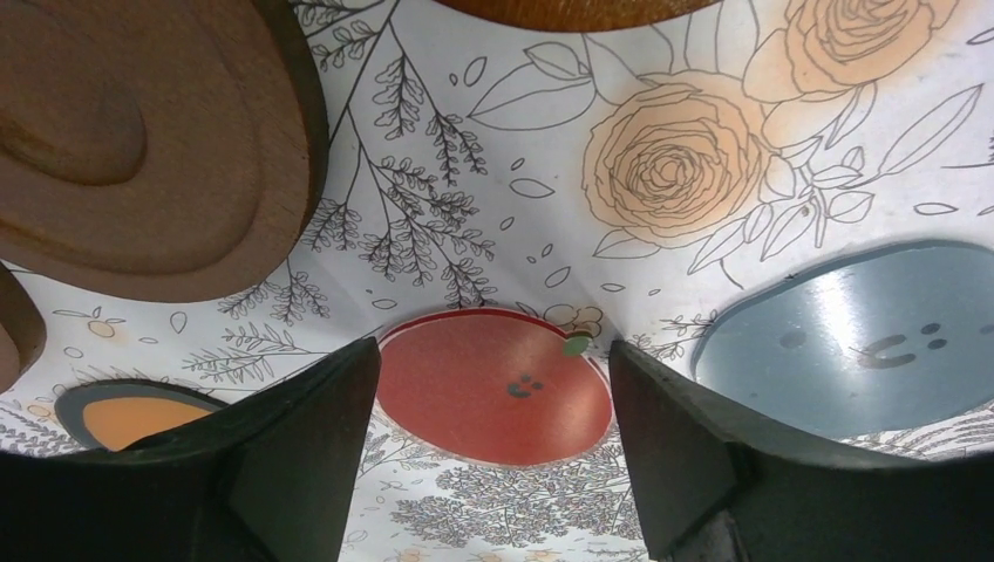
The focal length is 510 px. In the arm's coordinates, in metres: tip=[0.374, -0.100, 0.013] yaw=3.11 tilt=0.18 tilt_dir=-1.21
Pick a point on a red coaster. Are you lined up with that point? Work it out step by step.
Red coaster: pixel (488, 392)
Spot straight below the gripper: (492, 345)
Error right in the picture ≈ -0.001 m
Error up in the picture ≈ -0.024 m
Picture right, in the arm's axes = (cos(yaw), sin(yaw)) = (cos(3.11), sin(3.11)) = (-1.000, 0.032)
Picture up, in the arm's axes = (-sin(yaw), cos(yaw)) = (-0.032, -1.000)
Move = error right × picture right + error up × picture up = -0.001 × (-1.000, 0.032) + (-0.024) × (-0.032, -1.000) = (0.002, 0.024) m
New position = tip + move = (0.374, -0.100) + (0.002, 0.024) = (0.376, -0.076) m
Distance to move = √(0.002² + 0.024²) = 0.024 m
Lined up (within 0.02 m)? 0.024 ≥ 0.02, so no
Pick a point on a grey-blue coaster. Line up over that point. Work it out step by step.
Grey-blue coaster: pixel (850, 351)
Spot straight below the gripper: (492, 345)
Error right in the picture ≈ 0.102 m
Error up in the picture ≈ 0.005 m
Picture right, in the arm's axes = (cos(yaw), sin(yaw)) = (cos(3.11), sin(3.11)) = (-1.000, 0.032)
Picture up, in the arm's axes = (-sin(yaw), cos(yaw)) = (-0.032, -1.000)
Move = error right × picture right + error up × picture up = 0.102 × (-1.000, 0.032) + 0.005 × (-0.032, -1.000) = (-0.102, -0.002) m
New position = tip + move = (0.374, -0.100) + (-0.102, -0.002) = (0.272, -0.102) m
Distance to move = √((-0.102)² + (-0.002)²) = 0.102 m
Lined up before the move (within 0.02 m)? 0.102 ≥ 0.02, so no
